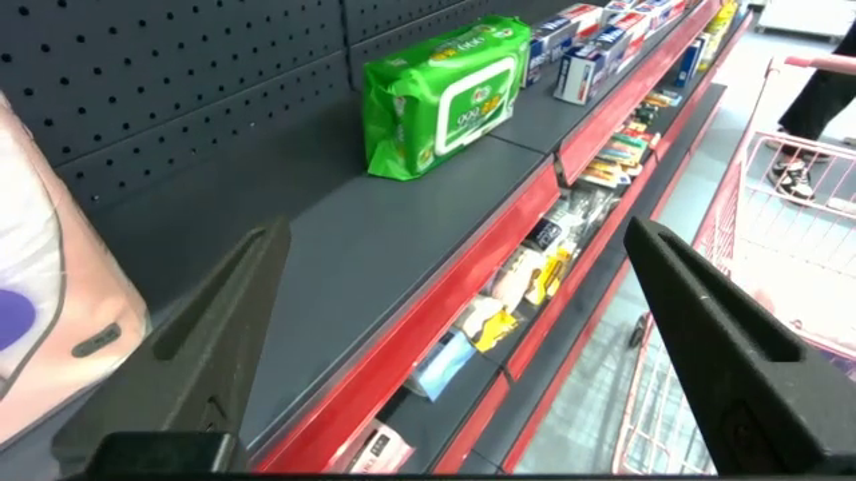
The green wipes pack at (443, 94) is approximately 4.4 inches in width.
Out of the pale pink pack at (60, 301) and the green wipes pack at (443, 94), closest to the camera is the pale pink pack.
